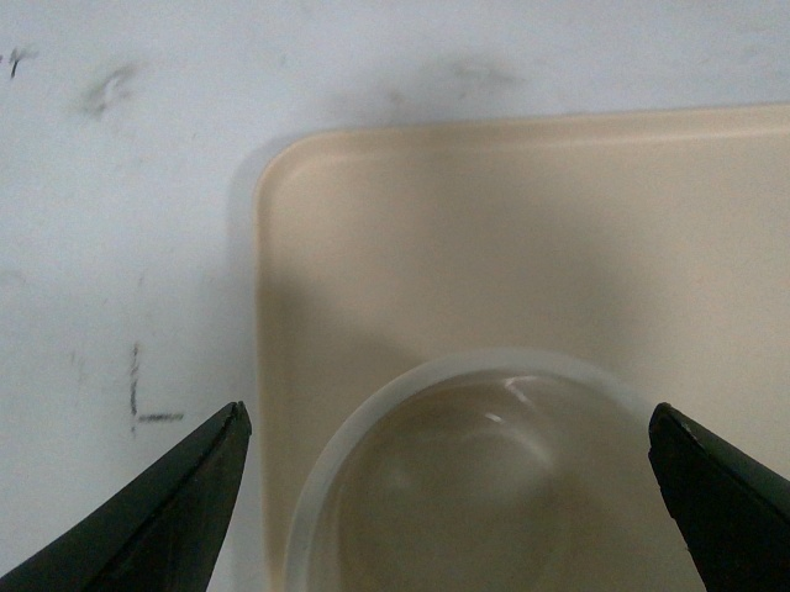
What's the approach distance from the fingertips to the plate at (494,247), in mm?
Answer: ~109 mm.
